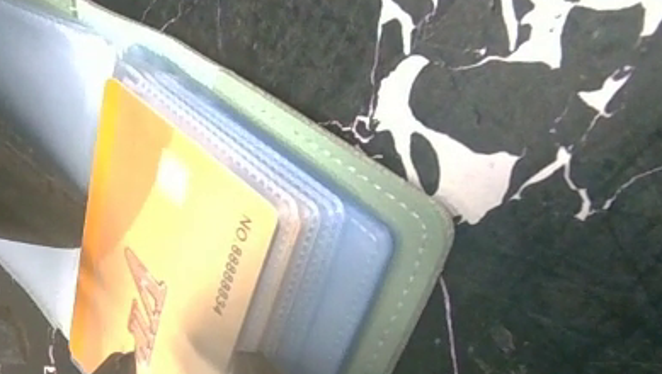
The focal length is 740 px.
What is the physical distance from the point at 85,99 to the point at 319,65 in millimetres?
64

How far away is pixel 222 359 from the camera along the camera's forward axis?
5.84 inches

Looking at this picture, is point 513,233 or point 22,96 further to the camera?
point 22,96

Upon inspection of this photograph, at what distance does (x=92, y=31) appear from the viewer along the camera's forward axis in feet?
0.539

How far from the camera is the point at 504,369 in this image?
12.3 cm

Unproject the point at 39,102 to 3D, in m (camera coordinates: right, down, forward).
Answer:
(-0.072, -0.021, 0.176)

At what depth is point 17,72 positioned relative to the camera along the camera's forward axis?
6.98 inches

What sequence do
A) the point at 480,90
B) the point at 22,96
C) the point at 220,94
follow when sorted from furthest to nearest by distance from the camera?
the point at 22,96 → the point at 220,94 → the point at 480,90

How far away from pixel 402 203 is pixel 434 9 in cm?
3.0

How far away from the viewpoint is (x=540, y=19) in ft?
0.358

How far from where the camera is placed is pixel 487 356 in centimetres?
12.4

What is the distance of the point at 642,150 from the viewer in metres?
0.104

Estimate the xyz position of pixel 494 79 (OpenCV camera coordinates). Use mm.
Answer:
(23, -15, 115)

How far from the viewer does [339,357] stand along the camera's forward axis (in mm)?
136

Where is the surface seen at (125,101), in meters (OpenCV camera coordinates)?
(-0.043, -0.018, 0.151)

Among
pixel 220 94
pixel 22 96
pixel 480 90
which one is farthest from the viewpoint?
pixel 22 96

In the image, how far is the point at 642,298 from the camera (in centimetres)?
10.7

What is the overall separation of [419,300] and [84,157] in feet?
0.301

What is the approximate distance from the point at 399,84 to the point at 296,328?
0.156 feet

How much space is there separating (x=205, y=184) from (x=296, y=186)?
0.020m

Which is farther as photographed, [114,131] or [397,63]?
[114,131]

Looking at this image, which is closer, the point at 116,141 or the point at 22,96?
the point at 116,141

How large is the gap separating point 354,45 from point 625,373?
6.5 centimetres
